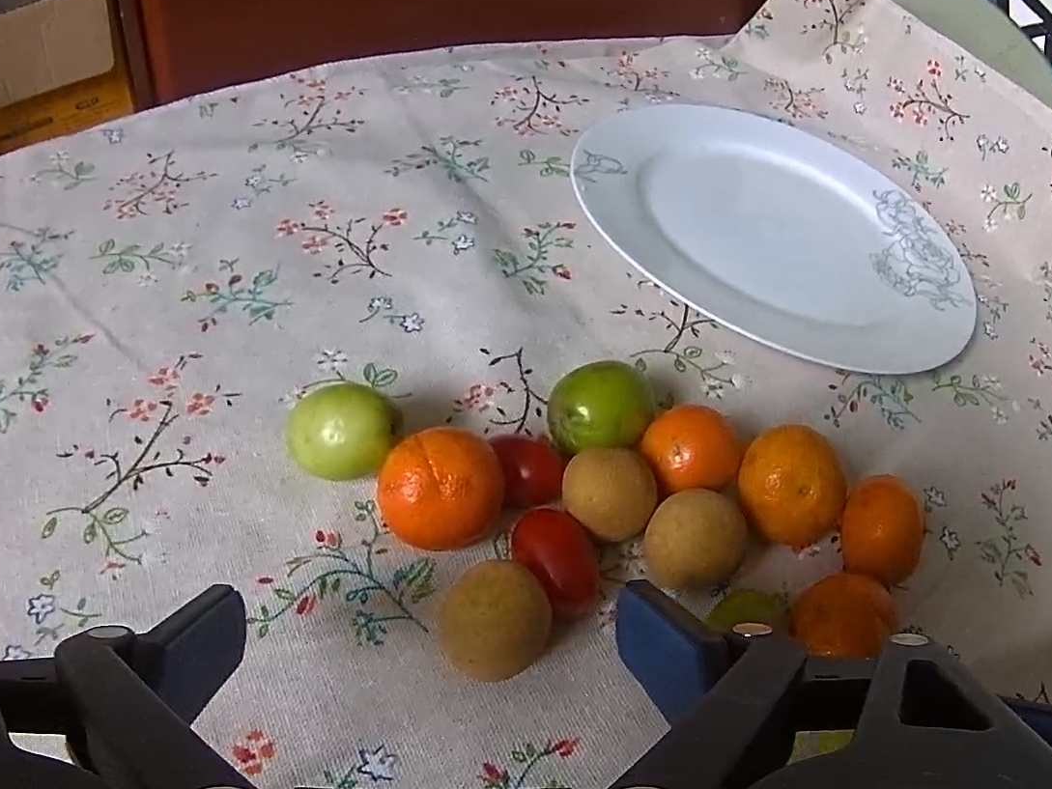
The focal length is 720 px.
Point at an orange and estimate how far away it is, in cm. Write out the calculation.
Pixel: (440, 487)
Endpoints: (376, 489), (505, 489)
Apparent size = 505 − 376 = 129 px
Actual size ≈ 3.3 cm
Distance from the camera = focal length × actual size ÷ apparent size = 720 × 3.3 ÷ 129 = 18.4 cm
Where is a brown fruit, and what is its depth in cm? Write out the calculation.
Pixel: (493, 620)
Endpoints: (443, 655), (543, 588)
Apparent size = √((543 − 443)² + (655 − 588)²) = 120 px
Actual size ≈ 2.8 cm
Distance from the camera = focal length × actual size ÷ apparent size = 720 × 2.8 ÷ 120 = 16.8 cm
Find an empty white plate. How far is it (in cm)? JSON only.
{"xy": [770, 236], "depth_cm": 29.8}
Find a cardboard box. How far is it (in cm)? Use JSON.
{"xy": [38, 63], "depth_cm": 40.8}
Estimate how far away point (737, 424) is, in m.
0.231
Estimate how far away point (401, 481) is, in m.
0.183
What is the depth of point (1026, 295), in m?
0.292
